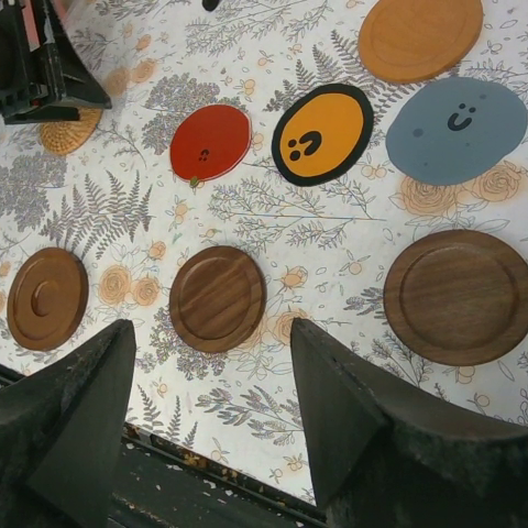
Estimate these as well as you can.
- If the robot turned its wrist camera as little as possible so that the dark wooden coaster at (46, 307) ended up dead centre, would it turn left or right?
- Left
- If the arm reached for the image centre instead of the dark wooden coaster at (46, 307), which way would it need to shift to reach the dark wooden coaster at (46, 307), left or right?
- Left
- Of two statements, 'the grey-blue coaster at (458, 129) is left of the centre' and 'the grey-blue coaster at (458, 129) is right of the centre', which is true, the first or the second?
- The second
